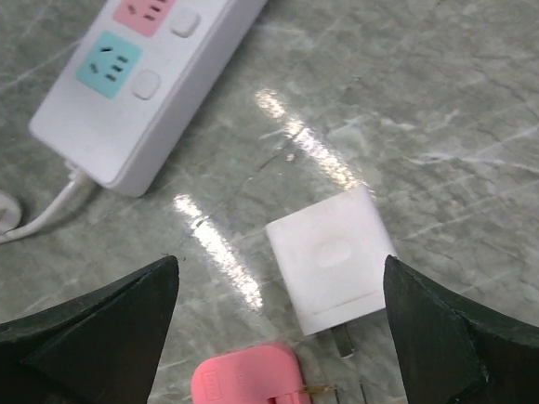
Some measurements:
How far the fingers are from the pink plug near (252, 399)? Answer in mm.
79 millimetres
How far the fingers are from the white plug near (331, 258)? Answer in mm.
30 millimetres
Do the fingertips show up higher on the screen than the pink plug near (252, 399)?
yes
